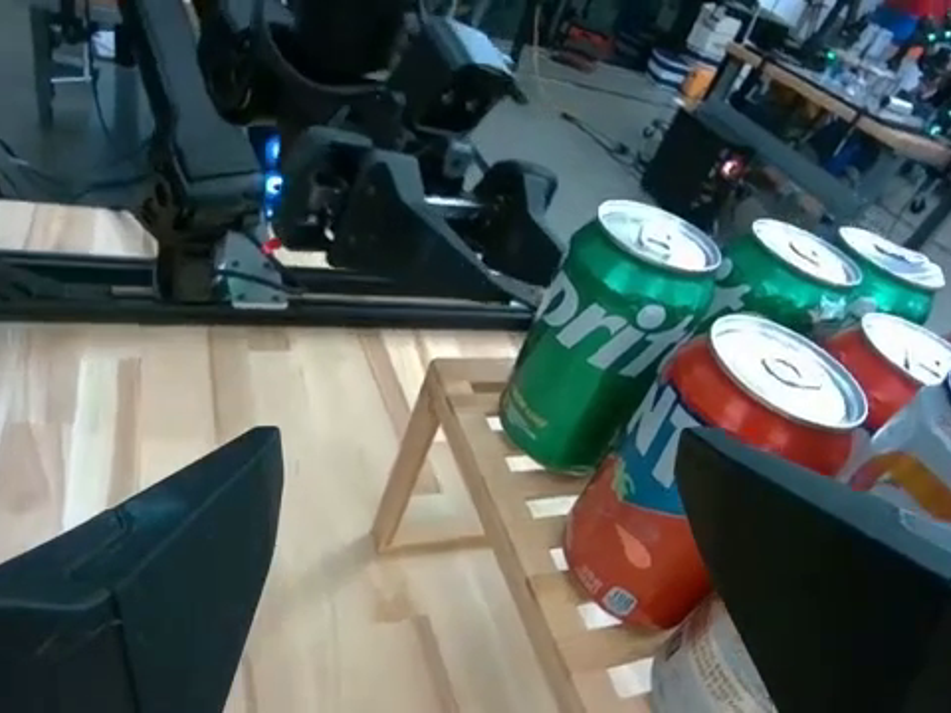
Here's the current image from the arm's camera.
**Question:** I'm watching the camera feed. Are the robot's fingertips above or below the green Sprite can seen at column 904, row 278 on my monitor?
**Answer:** The robot's fingertips appear below the green Sprite can seen at column 904, row 278 in the 2D image.

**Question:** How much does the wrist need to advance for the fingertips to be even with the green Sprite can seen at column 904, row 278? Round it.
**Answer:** Roughly 21 centimeters ahead of the tips.

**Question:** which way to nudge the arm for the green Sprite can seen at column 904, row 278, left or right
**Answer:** Right, that's it.

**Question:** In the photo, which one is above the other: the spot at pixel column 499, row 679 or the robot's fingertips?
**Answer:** The robot's fingertips appear above the spot at pixel column 499, row 679 in the photo.

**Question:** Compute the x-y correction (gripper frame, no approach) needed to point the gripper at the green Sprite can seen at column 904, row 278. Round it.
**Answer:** Go 22 centimeters right and 2 centimeters down.

